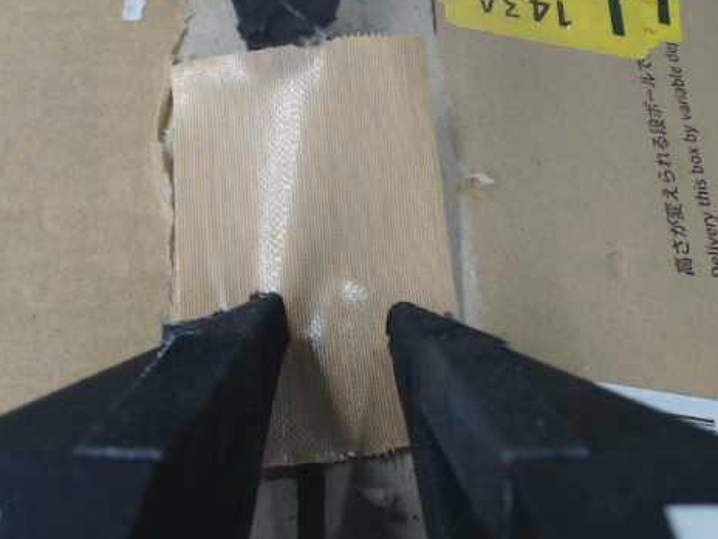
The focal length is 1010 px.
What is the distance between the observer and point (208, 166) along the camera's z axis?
0.583ft

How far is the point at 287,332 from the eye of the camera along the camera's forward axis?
0.166 metres

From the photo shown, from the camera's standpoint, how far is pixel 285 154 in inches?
6.97

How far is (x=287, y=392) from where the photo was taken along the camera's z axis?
0.166 m

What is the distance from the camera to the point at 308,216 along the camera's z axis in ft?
0.570

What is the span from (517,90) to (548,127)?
0.010 meters

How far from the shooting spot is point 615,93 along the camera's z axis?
21.7 cm

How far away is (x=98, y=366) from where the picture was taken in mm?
168

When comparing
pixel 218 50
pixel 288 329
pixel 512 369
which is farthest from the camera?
pixel 218 50

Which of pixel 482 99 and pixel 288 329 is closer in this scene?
pixel 288 329

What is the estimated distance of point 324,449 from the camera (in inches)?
6.49

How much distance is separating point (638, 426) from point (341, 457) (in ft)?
0.234

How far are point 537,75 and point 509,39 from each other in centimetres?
1.0

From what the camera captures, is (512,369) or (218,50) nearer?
(512,369)

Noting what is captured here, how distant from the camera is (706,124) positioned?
218 millimetres

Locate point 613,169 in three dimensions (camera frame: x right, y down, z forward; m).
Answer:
(0.052, -0.020, 0.207)

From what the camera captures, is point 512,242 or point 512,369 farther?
point 512,242

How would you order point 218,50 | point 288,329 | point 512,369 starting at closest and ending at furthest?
point 512,369
point 288,329
point 218,50

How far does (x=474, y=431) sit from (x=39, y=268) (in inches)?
3.92

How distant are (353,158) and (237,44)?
4.1cm

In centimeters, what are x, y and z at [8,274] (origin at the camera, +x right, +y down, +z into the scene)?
(-6.1, 0.1, 17.4)

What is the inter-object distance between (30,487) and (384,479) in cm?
8.6

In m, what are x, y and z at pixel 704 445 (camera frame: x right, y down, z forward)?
(0.034, 0.017, 0.100)
